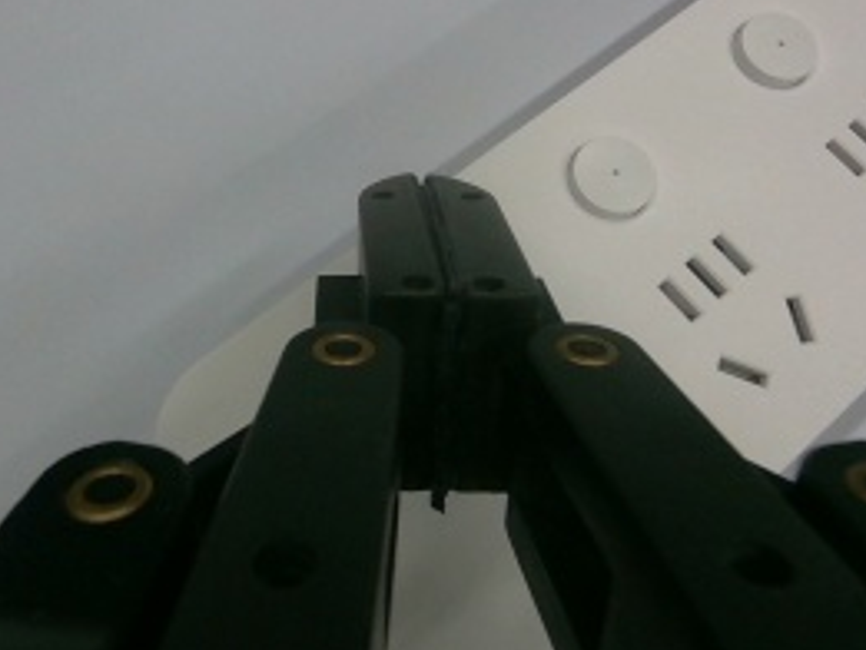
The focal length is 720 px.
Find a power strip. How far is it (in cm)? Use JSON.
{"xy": [774, 187], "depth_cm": 12.2}
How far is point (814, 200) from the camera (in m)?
0.122
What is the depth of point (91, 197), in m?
0.152
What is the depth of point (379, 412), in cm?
6.7
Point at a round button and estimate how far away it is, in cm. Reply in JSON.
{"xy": [608, 164], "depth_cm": 12.1}
